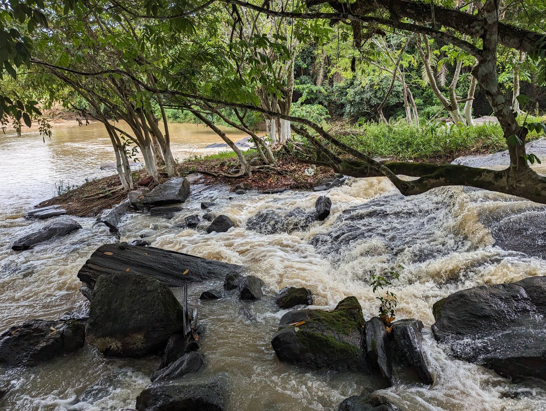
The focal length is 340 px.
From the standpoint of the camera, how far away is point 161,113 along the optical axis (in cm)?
1034

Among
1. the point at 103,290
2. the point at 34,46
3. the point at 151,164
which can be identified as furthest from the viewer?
the point at 151,164

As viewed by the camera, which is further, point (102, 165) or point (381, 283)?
point (102, 165)

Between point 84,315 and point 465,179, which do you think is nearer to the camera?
point 465,179

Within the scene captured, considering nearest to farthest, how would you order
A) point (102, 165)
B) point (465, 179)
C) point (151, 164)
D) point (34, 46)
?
point (465, 179) → point (34, 46) → point (151, 164) → point (102, 165)

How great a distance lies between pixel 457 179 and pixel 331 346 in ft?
6.44

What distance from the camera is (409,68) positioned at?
21741 mm

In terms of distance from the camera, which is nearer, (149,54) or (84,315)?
(84,315)

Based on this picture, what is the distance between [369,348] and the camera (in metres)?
3.34

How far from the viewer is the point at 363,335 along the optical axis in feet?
11.6

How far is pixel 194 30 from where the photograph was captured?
424cm

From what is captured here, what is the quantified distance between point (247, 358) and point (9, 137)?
30.9 metres

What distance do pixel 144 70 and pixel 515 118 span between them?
5.54 metres

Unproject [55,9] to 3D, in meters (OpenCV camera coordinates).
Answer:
(-3.62, -3.26, 5.69)

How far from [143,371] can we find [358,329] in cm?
225

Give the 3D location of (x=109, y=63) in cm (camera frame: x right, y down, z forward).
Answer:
(-392, -342, 820)

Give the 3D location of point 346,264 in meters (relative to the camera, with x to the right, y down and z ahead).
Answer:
(1.18, 0.96, 5.48)

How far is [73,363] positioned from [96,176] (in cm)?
1230

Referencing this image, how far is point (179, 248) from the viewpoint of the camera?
668 centimetres

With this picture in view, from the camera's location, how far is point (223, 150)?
1946cm

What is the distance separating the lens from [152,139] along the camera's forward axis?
39.8 ft

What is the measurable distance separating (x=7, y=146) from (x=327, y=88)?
21.3 metres

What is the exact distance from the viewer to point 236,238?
23.0 feet
